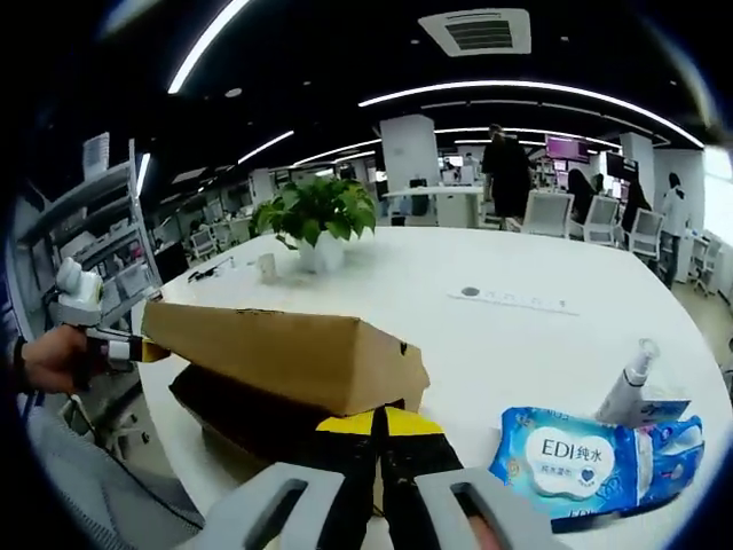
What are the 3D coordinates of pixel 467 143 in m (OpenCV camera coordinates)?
(2.418, -4.067, 5.288)

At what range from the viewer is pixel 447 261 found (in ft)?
2.229

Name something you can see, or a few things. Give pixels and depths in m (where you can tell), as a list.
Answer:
- lid (275, 350): 0.102 m
- small white tube (628, 384)
- crinkly blue-and-white wet-wipe pack (567, 464)

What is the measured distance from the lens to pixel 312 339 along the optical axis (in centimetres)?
9.8

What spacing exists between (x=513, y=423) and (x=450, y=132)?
6.912 m

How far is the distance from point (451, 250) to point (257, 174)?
6.410 meters

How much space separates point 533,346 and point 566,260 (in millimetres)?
466

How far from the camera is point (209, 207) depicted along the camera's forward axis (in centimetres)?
481.8

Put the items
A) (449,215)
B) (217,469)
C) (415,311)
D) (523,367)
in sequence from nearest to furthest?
1. (217,469)
2. (523,367)
3. (415,311)
4. (449,215)

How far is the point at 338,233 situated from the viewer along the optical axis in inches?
24.97

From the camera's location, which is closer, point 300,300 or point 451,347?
point 451,347

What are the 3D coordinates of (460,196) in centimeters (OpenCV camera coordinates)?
(106.7, -126.5, 281.1)

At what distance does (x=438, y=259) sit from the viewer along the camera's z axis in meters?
0.705

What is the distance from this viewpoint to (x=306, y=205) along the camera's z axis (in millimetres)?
595

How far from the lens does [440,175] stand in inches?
199.21

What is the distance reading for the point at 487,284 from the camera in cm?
52.2

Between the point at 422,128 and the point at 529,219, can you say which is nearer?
the point at 529,219

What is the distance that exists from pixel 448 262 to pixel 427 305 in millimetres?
237
